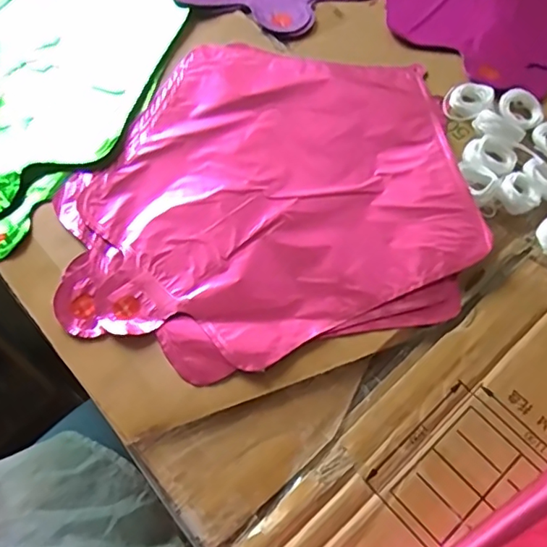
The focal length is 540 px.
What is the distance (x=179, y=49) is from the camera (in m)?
0.409

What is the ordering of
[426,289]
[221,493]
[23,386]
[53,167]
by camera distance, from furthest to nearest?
[23,386]
[53,167]
[426,289]
[221,493]

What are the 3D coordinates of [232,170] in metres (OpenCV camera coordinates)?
(-0.027, -0.067, 0.354)

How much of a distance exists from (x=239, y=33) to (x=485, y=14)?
0.634 ft

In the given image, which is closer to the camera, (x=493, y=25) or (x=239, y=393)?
(x=239, y=393)

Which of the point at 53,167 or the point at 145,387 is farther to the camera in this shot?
the point at 53,167

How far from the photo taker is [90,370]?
0.982ft

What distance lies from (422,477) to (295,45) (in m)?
0.314

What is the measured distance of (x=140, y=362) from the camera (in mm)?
297

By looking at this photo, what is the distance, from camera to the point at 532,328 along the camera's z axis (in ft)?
0.992

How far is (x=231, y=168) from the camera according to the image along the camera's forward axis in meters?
0.355

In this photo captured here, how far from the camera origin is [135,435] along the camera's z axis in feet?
0.919

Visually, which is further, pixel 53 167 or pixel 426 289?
pixel 53 167

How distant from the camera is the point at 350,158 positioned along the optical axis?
35.7cm

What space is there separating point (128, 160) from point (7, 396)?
89.6cm

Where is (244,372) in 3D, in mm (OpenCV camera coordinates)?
(-16, 53, 291)

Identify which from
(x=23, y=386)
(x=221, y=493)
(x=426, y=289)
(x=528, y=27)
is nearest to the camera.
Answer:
(x=221, y=493)

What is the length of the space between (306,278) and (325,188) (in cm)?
6.7

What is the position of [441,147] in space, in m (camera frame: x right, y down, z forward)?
(0.109, -0.082, 0.353)

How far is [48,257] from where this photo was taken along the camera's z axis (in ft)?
1.078

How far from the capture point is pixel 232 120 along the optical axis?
0.376 meters

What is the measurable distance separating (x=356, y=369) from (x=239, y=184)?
0.453 feet

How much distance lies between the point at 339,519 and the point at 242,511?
0.157ft
